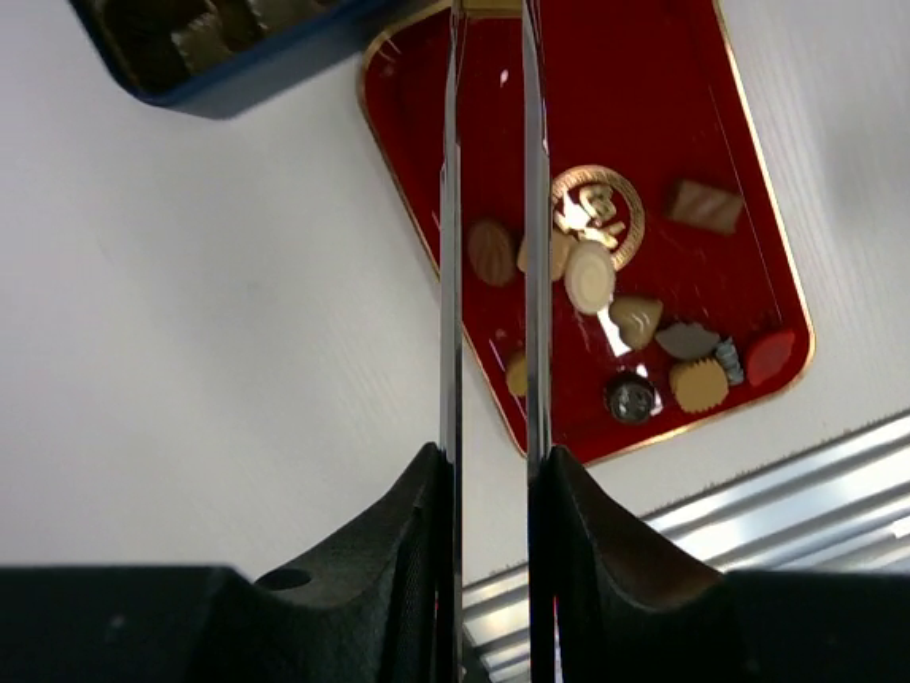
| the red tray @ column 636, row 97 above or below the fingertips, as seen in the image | above |
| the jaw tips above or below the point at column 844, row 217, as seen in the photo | below |
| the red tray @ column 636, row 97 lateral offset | right by 0.07 meters |
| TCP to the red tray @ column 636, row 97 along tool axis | 0.22 meters |
